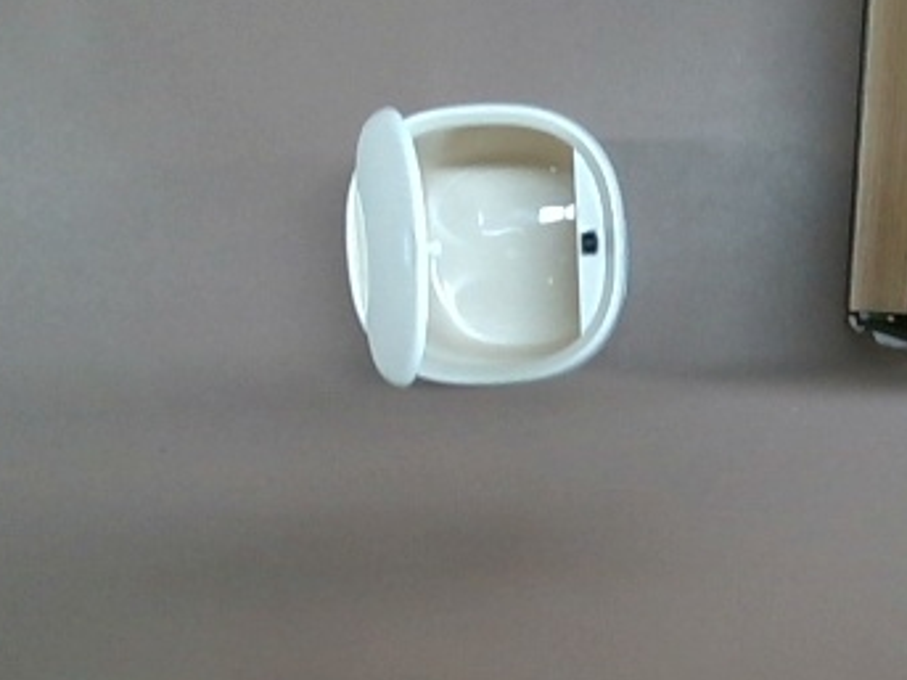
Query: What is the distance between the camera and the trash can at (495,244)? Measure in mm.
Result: 606
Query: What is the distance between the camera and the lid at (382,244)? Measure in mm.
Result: 468
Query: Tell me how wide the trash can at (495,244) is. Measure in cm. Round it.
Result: 13
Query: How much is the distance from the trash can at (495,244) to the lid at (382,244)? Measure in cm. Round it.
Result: 14
